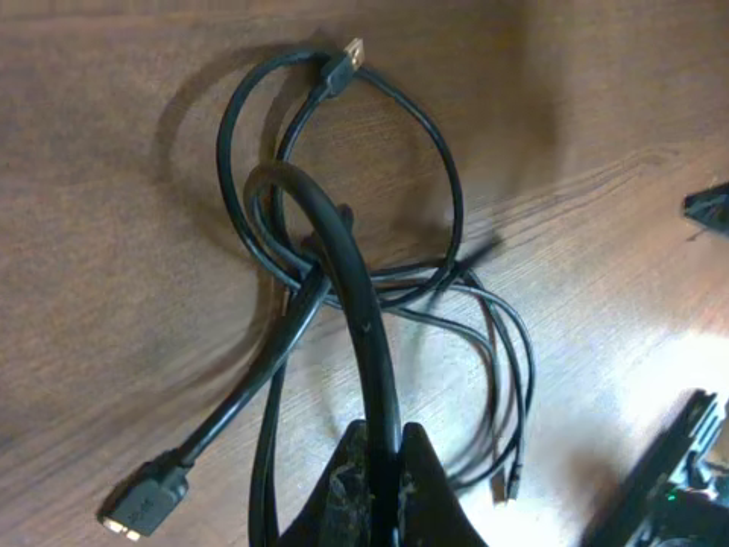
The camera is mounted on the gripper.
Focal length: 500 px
How far is it from the point at (286, 271) over to the point at (266, 373), in cm? -> 4.9
What's the distance from my viewpoint to the point at (286, 271), in cm? -> 24.4
distance from the point at (43, 344) to the point at (11, 237), in cm? -> 4.1
Given the point at (266, 373) and the point at (53, 211), return the one closer to the camera. -> point at (53, 211)
What's the depth of the point at (11, 237) in this frame, in cm? -> 18.7
camera to the point at (186, 134) distance pls
Use cm. -> 22.0
Need depth of the point at (8, 35) from the camera. Use cm. -> 18.4
